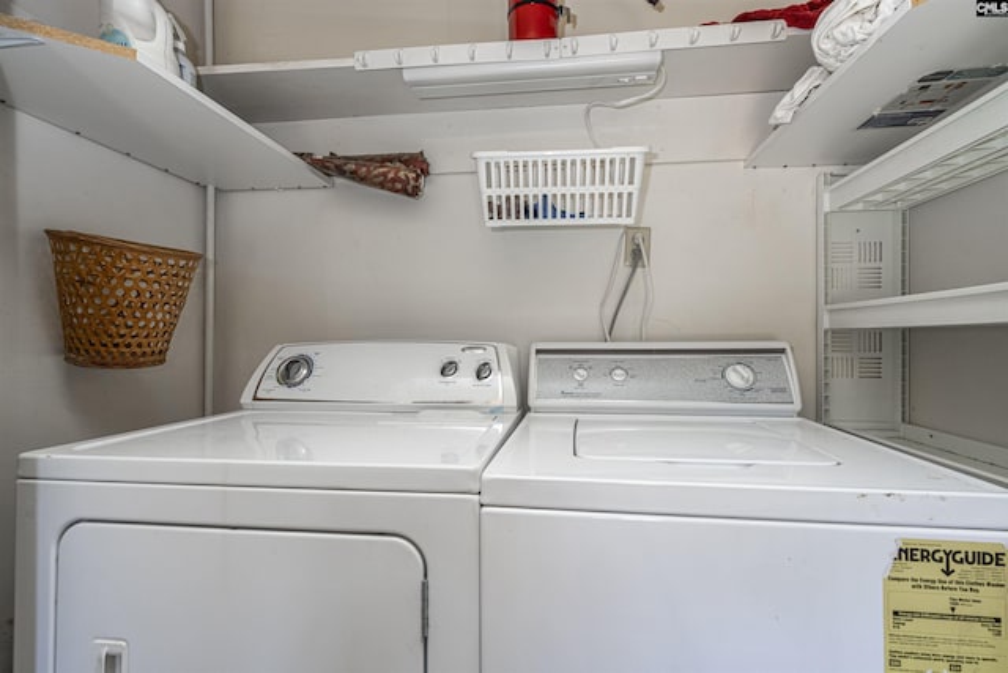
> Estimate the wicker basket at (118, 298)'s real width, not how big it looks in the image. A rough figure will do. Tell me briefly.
I'd say 1 ft.
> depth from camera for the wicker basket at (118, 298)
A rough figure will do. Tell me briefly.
I'd estimate 4 ft.
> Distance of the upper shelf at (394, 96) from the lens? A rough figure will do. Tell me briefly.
Roughly 5 ft from the viewpoint.
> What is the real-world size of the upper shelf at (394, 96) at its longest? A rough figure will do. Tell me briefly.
Somewhere around 5 ft.
